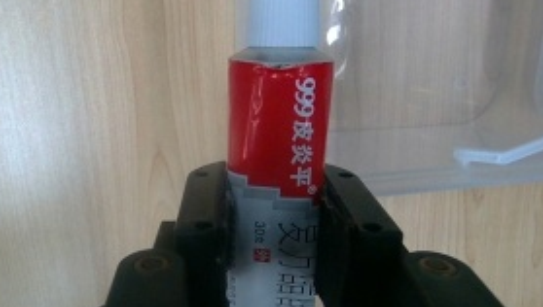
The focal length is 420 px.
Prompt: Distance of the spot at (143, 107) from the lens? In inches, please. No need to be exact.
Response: roughly 9 in

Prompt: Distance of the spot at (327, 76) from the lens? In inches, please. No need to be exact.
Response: roughly 3 in

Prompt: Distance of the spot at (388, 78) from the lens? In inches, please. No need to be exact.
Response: roughly 11 in

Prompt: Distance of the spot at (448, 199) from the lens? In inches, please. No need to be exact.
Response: roughly 12 in

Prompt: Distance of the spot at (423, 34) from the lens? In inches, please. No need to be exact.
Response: roughly 11 in

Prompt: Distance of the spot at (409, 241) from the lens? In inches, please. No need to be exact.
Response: roughly 12 in

